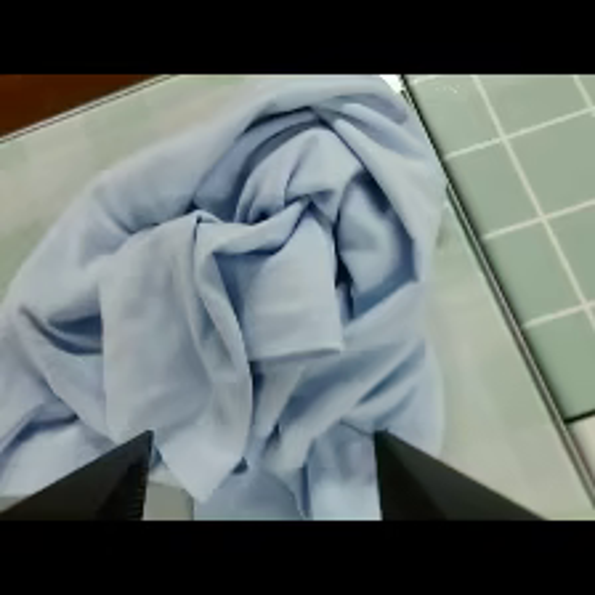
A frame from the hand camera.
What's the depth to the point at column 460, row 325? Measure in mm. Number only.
323
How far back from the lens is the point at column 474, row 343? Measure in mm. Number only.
319
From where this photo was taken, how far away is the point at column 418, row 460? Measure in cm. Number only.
17
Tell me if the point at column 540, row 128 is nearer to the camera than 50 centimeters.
Yes.
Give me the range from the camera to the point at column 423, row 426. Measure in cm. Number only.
31
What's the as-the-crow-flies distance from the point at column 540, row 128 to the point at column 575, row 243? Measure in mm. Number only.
71
